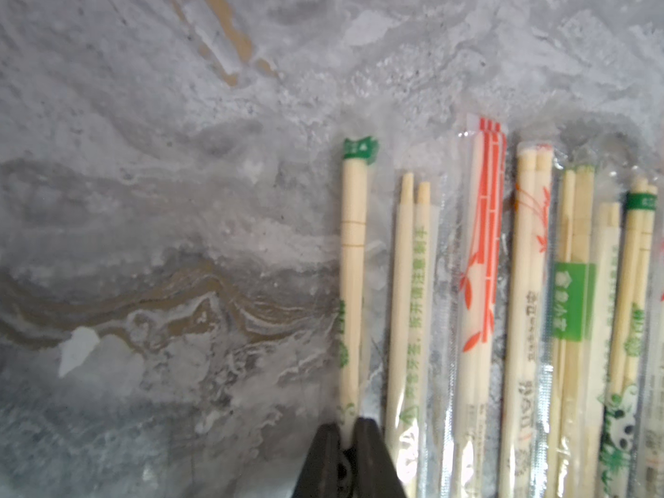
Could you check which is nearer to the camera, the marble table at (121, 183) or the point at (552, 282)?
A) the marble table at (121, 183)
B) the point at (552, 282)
A) the marble table at (121, 183)
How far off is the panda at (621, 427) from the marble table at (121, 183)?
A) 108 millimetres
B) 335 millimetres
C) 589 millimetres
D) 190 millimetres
D) 190 millimetres
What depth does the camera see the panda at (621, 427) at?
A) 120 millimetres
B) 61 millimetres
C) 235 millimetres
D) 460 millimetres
A) 120 millimetres
